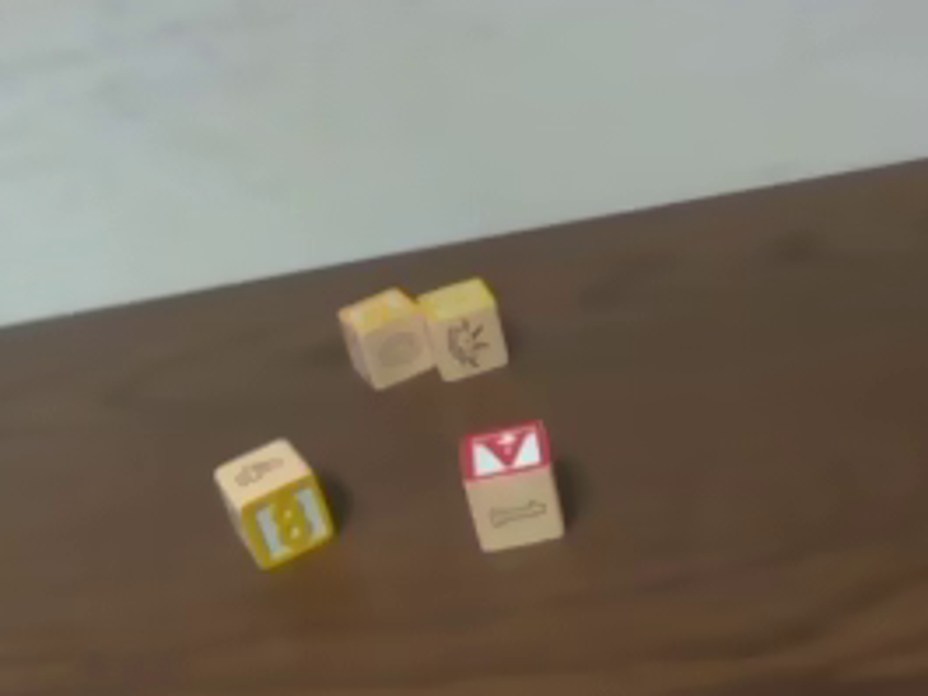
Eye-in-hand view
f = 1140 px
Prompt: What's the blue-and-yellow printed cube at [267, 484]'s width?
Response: Best guess: 3.1 cm.

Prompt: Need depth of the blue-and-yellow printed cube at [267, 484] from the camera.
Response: Estimated at 39.5 cm.

